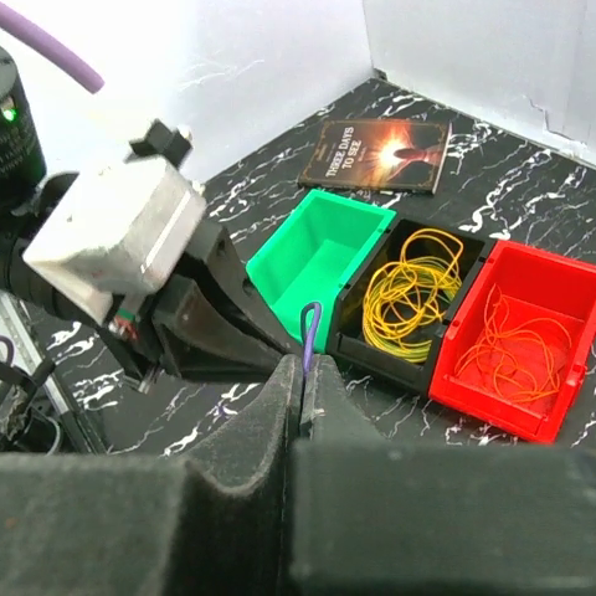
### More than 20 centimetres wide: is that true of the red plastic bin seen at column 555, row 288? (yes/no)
No

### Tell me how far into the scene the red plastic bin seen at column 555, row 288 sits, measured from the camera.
56.6 centimetres or so.

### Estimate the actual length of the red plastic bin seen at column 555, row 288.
It's 18.4 centimetres long.

